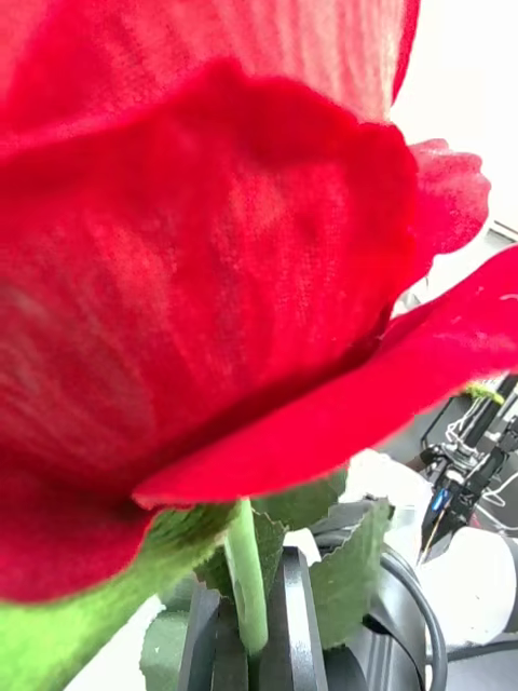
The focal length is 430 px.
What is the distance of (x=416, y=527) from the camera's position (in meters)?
0.29

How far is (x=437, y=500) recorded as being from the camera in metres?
1.07

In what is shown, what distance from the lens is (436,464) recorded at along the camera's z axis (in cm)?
119.0

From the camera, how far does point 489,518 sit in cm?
265.6

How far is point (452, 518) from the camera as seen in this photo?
101.9cm

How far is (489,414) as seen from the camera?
109.7cm

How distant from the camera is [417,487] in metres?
0.30

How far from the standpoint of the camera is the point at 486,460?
100.8 cm
